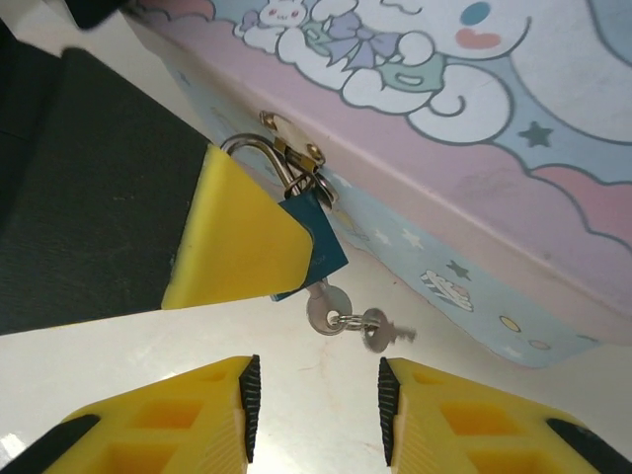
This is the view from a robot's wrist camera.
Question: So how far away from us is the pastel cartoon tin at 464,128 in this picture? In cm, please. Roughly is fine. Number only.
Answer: 8

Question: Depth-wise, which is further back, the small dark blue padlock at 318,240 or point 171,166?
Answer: small dark blue padlock at 318,240

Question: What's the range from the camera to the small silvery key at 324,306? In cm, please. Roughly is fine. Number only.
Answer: 12

